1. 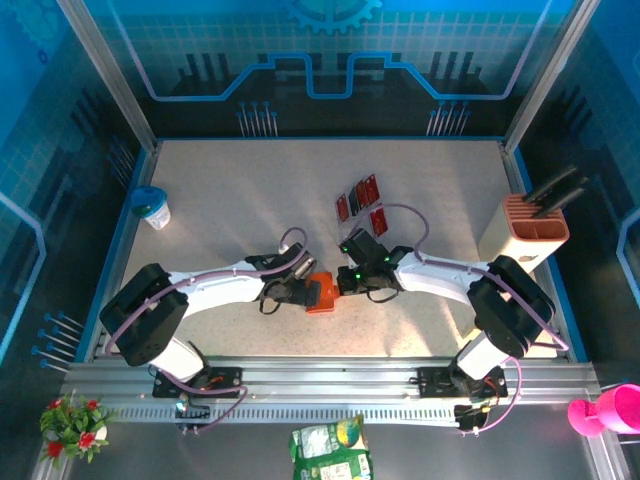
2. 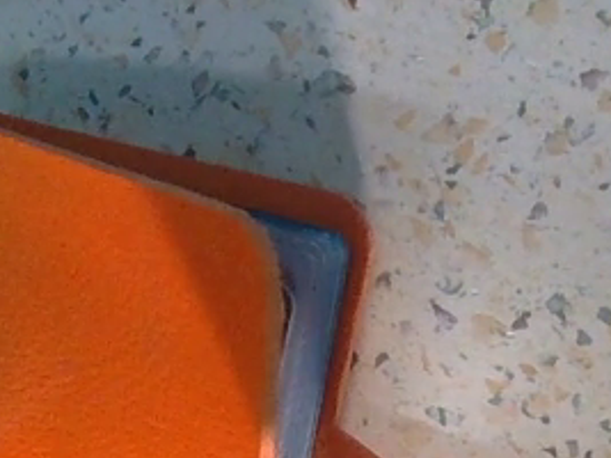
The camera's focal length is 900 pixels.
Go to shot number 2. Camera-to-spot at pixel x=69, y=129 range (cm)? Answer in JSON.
{"estimate_cm": 14.1}
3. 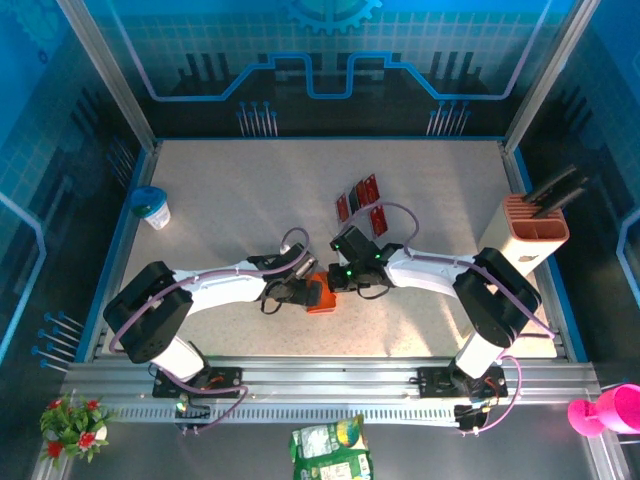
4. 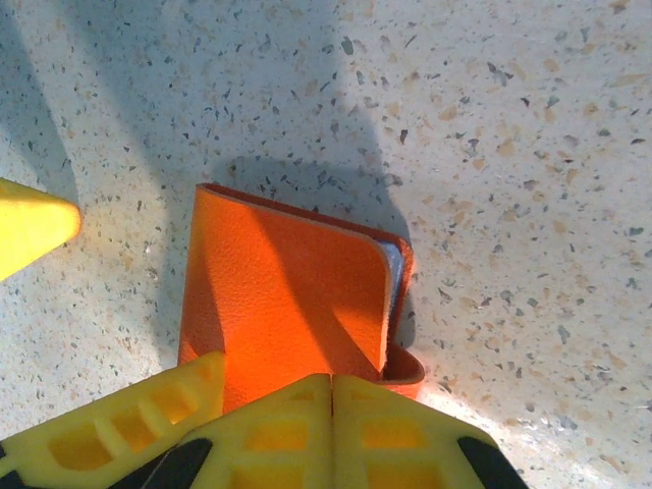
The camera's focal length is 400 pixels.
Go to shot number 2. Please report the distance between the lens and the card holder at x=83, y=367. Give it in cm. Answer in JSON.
{"estimate_cm": 12.1}
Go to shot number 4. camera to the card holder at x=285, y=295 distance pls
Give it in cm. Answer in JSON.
{"estimate_cm": 10.9}
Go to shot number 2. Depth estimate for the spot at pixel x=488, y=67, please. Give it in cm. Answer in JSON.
{"estimate_cm": 11.3}
